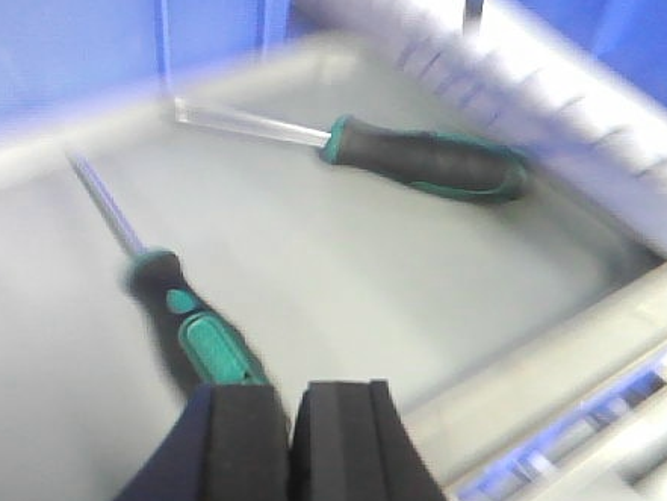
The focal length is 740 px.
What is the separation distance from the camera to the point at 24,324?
32.7 centimetres

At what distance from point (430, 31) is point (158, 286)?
0.361m

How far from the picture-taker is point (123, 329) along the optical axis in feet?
1.079

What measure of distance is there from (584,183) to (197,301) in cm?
21.9

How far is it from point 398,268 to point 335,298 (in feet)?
0.123

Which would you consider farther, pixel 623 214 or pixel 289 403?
pixel 623 214

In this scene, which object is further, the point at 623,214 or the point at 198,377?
the point at 623,214

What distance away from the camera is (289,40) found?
1.600 feet

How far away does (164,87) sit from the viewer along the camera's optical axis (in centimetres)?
44.4

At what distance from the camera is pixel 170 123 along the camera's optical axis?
0.447 meters

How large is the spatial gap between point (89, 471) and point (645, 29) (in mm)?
409

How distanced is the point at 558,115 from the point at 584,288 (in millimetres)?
175

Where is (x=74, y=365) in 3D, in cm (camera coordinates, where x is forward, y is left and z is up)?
(31.2, 11.0, -4.9)

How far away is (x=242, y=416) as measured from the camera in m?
0.099

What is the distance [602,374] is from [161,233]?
0.707 ft

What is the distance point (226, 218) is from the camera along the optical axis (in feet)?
1.274

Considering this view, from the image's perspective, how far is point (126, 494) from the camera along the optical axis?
0.274ft

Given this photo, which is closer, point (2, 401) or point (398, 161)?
point (2, 401)

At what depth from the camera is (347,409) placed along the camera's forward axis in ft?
0.330

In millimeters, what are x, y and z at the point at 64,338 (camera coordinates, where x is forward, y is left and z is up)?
(323, 118, -39)

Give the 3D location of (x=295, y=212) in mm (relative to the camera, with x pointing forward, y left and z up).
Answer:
(393, 20, 20)

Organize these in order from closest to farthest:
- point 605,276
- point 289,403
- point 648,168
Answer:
point 289,403 → point 605,276 → point 648,168

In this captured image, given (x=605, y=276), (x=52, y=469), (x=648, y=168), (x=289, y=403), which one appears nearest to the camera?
(x=52, y=469)
